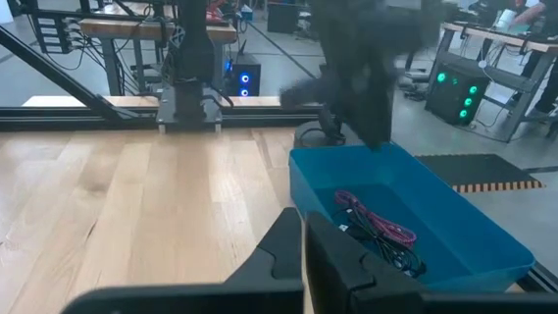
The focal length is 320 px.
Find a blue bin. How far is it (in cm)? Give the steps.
Pixel: (477, 259)
Edges: (296, 149), (519, 278)
Size in pixels = sqrt((519 - 296)**2 + (278 - 149)**2) = 258 px
Physical size ~ 29.5 cm
Depth = focal length * physical size / size in pixels = 320 * 29.5 / 258 = 36.6 cm
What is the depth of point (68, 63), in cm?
191.8
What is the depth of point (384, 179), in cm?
52.2
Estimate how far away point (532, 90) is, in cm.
289.0
